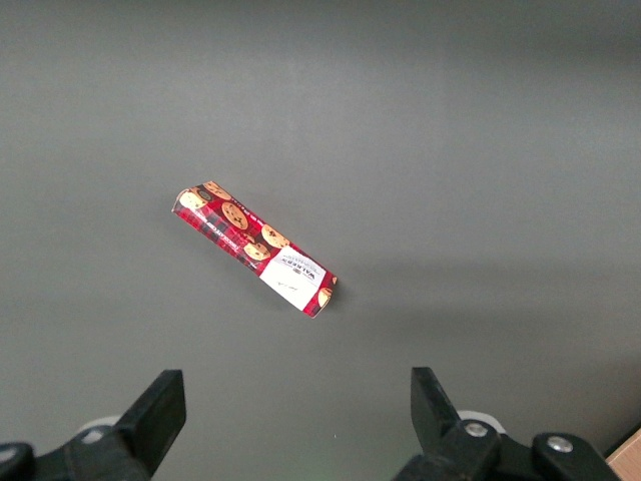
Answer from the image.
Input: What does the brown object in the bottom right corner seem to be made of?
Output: Cardboard or wood
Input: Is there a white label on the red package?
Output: Yes, there is.
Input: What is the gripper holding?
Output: Nothing
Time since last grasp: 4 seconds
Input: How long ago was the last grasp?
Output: The last grasp was 4 seconds ago.
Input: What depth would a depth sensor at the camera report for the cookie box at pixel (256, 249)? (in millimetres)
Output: It's 517 millimetres away.
